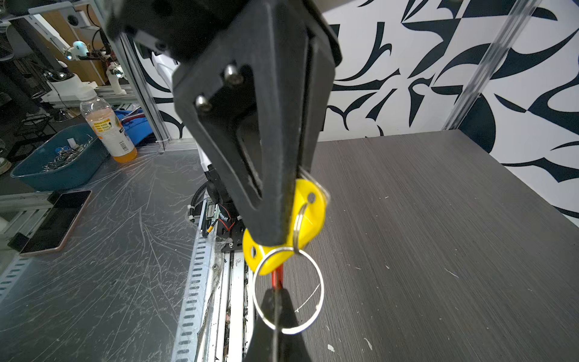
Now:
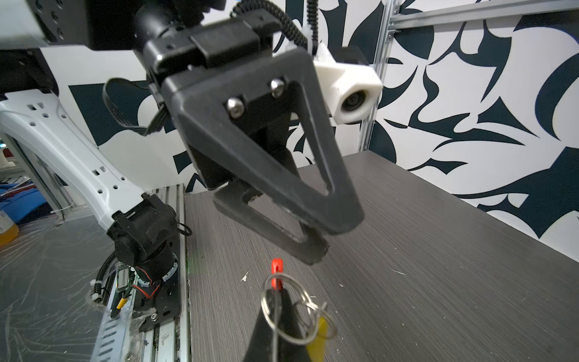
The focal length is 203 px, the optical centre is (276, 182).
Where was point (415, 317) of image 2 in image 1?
[455, 317]
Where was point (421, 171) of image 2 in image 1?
[522, 170]
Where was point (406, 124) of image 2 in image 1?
[526, 107]
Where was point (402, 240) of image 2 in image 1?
[465, 243]
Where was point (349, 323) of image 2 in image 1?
[387, 299]
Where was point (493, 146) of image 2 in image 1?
out of view
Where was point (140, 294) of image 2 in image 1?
[221, 225]
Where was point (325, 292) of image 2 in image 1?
[370, 268]
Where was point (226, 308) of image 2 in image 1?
hidden
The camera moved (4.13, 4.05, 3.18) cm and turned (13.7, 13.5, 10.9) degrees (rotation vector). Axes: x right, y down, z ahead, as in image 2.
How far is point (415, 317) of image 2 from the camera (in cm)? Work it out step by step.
In image 1: (455, 317)
Lens distortion: small, but non-square pixels can throw off triangulation
Estimated depth ≈ 32.0 cm
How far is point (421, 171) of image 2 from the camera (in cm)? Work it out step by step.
In image 1: (522, 170)
Lens distortion: small
Corrected for the turn = (522, 170) rotated by (-13.7, -13.5, -10.9) degrees = (427, 183)
Parallax in y = 183 − 171 = 12 px
Pixels from centre = 183 − 182 = 1 px
Depth = (focal length × move down − pixels from centre × move ahead) / parallax = (203 × 4.05 − 1 × 3.18) / 12 = (822.15 − 3.18) / 12 = 818.97 / 12 = 68.2 cm
